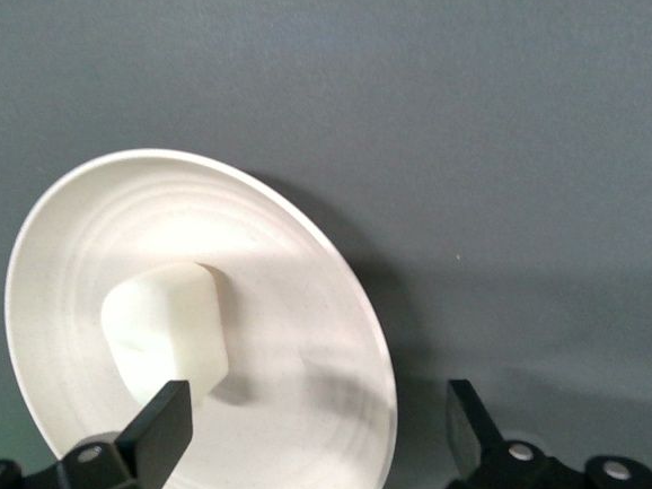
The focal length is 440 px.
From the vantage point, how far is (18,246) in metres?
0.202

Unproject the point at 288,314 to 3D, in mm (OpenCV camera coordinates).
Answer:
(-17, 32, 199)

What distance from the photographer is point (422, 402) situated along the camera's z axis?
0.195 metres

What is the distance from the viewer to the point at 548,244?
16.4cm

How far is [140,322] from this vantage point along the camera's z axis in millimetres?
181

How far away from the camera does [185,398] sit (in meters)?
0.151

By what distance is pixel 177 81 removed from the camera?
0.646 ft

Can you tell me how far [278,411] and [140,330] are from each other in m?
0.077

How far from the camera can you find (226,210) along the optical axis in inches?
7.61

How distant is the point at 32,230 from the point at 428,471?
0.697 feet

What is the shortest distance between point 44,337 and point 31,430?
0.105m

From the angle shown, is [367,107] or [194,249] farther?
[194,249]

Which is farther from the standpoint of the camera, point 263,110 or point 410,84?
point 263,110

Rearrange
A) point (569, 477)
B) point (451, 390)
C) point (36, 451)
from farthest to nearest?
point (36, 451)
point (451, 390)
point (569, 477)

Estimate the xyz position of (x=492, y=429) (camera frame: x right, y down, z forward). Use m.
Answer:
(0.045, 0.050, 0.116)

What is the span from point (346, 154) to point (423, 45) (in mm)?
50

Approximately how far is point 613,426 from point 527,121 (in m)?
0.126

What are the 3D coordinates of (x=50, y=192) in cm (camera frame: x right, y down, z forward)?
(-11.9, -2.2, 19.0)

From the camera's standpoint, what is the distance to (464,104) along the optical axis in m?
0.162

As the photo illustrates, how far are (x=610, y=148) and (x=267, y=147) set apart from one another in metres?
0.133

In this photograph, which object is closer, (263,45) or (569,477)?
(569,477)

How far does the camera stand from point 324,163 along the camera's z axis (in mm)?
184

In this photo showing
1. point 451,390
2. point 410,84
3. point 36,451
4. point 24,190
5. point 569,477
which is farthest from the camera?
point 36,451
